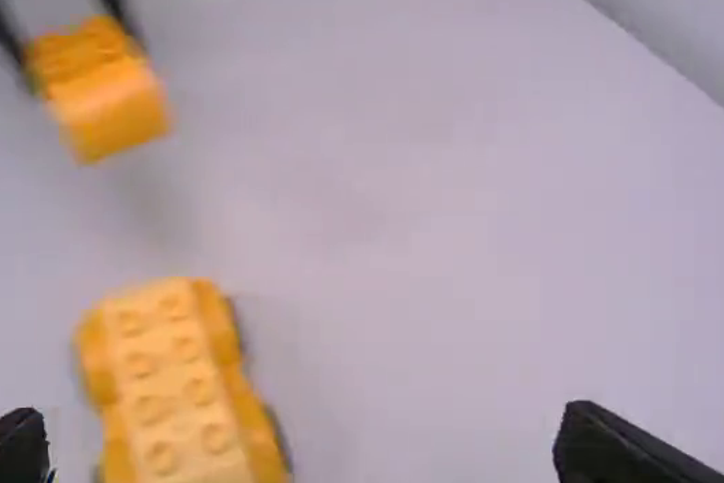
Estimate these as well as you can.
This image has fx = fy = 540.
[request] Which side would I find the paler yellow block located at (100,88) on relative to my fingers, left or right?
[reply] Going by the photo, left.
[request] What vertical correction in the tool frame aligns the tool tip with the paler yellow block located at (100,88)? Answer in inches.
[reply] Go 1.6 inches up.
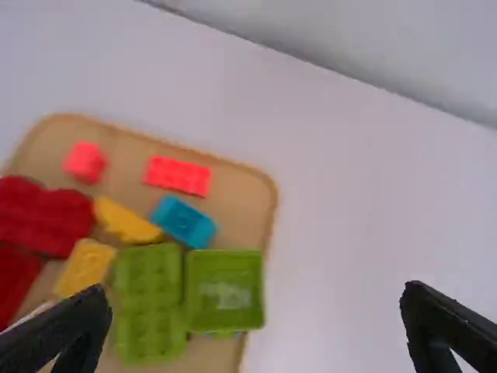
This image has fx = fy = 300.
[request] Which side would I find the red wheeled block located at (85,163) on relative to my fingers, left or right?
[reply] Going by the photo, left.
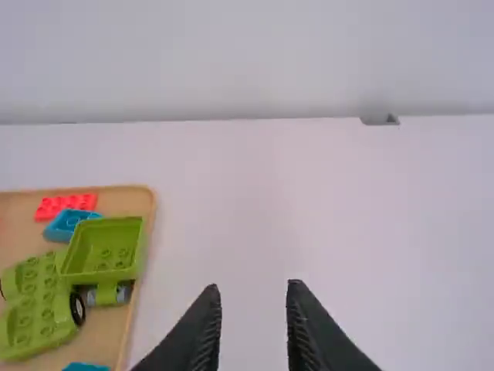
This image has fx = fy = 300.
[request] Which side would I find the red block on relative to my fingers, left or right?
[reply] Going by the photo, left.
